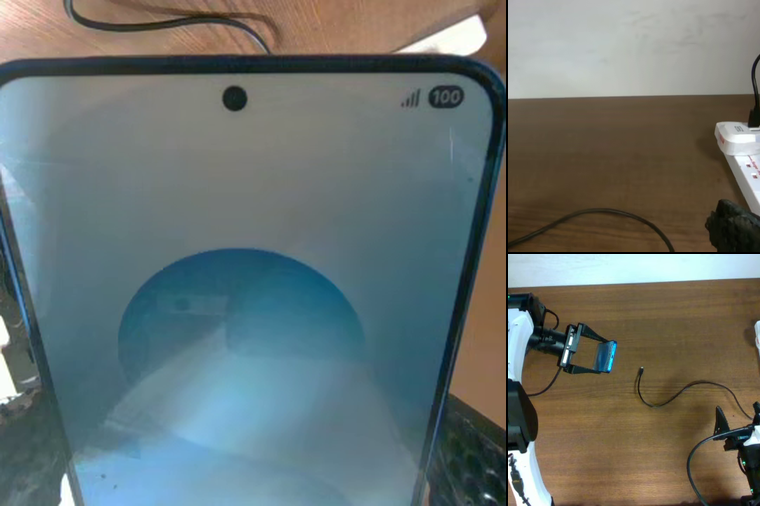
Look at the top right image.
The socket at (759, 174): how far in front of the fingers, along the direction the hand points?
17.8 centimeters
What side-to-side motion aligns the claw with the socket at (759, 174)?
20.3 centimeters to the right
